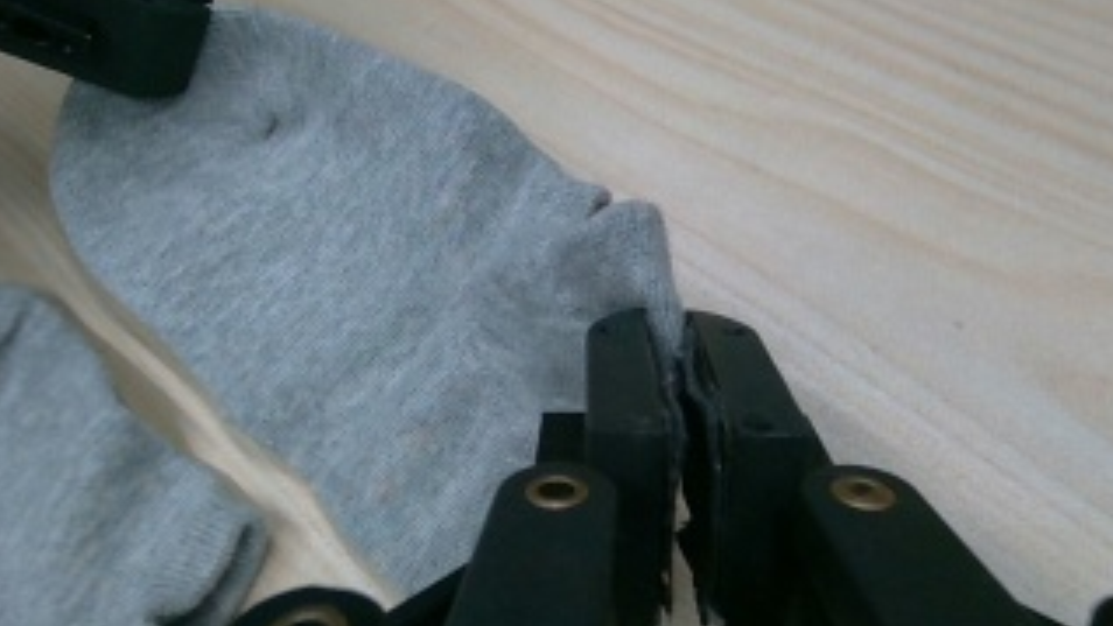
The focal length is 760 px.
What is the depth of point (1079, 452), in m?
0.13
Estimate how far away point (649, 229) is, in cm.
10.0
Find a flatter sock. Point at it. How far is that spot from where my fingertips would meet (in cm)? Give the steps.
Where the fingertips would meet: at (660, 369), depth ≈ 11.2 cm
Flatter sock: at (372, 264), depth ≈ 15.2 cm
Ahead = object depth - fingertip depth = 15.2 - 11.2 = 4.0 cm
Right of the fingertips ≈ -5.4 cm
Down from the fingertips ≈ -1.9 cm
Distance = √(ahead² + right² + down²) = √(4.0² + (-5.4)² + (-1.9)²) = 7.0 cm
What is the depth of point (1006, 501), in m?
0.12
